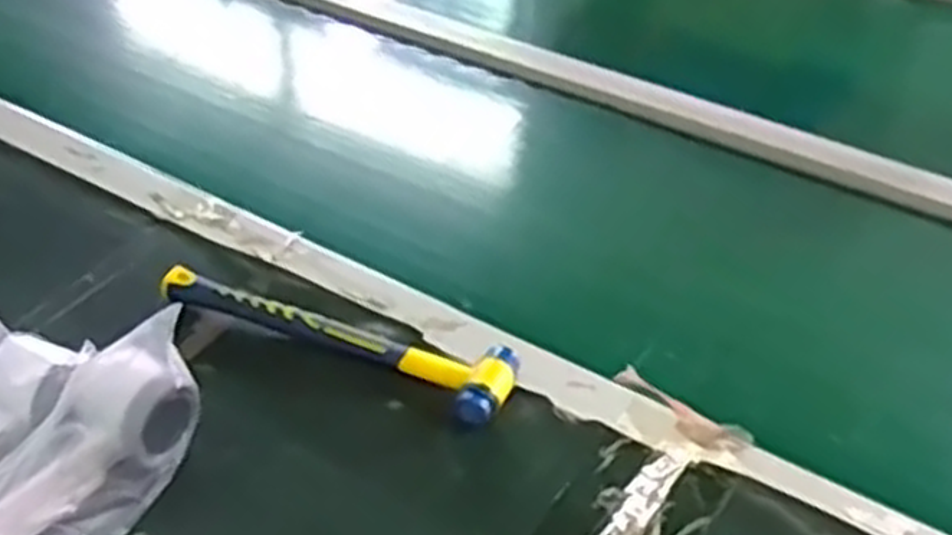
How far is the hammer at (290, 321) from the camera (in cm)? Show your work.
Edge pixels: (165, 298), (516, 389)
Physical size across the line of sight ≈ 23.7 cm
Size in pixels = sqrt((516 - 165)^2 + (389 - 298)^2) = 363 px
Focal length ≈ 1100 px
Depth = focal length * physical size / size in pixels = 1100 * 23.7 / 363 = 71.8 cm
